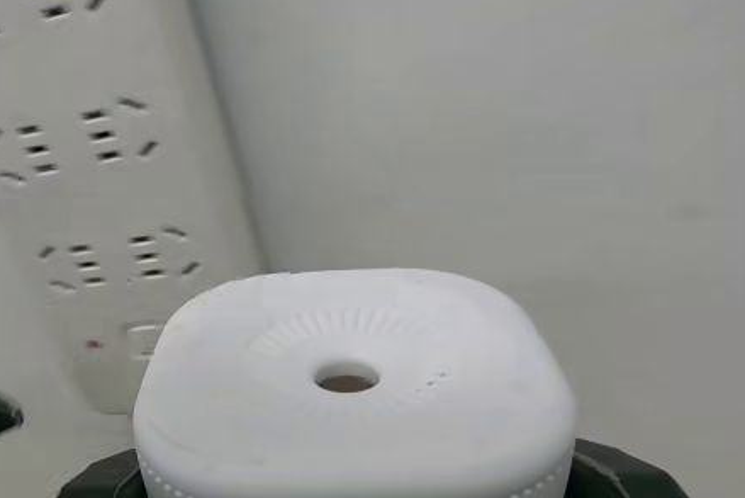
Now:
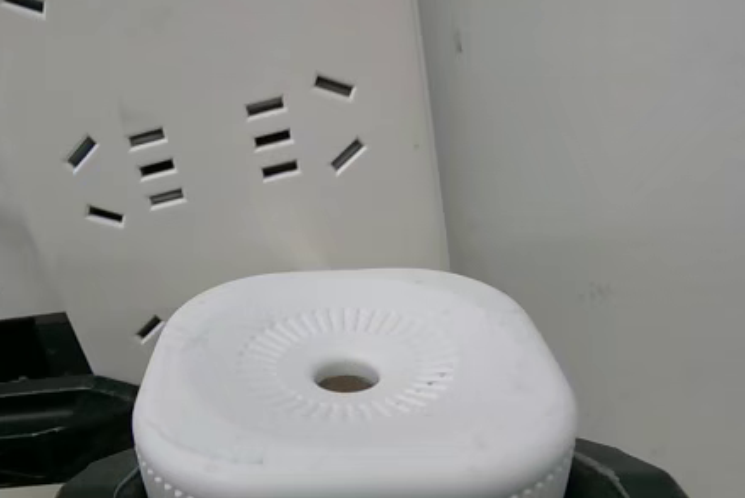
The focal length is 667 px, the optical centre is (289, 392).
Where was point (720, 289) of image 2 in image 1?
[482, 187]
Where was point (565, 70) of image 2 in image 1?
[342, 29]
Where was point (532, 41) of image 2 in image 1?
[314, 10]
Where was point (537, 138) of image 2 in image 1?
[332, 82]
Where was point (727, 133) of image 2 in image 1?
[459, 66]
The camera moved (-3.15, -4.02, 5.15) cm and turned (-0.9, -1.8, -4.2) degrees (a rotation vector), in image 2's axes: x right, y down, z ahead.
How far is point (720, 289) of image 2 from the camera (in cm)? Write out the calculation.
In image 1: (482, 187)
Lens distortion: too large to triangulate
Estimated depth ≈ 16.2 cm
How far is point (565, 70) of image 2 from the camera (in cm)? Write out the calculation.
In image 1: (342, 29)
Lens distortion: small
With the camera's turn undone = (342, 29) rotated by (0.9, 1.8, 4.2) degrees = (391, 20)
Parallax in x = 391 - 565 = -174 px
Pixels from centre = 391 - 289 = 102 px
Depth = (focal length × move right - pixels from centre × move ahead) / parallax = (667 × (-3.15) - 102 × 5.15) / (-174) = (-2101.05 - 525.3) / (-174) = -2626.35 / (-174) = 15.1 cm
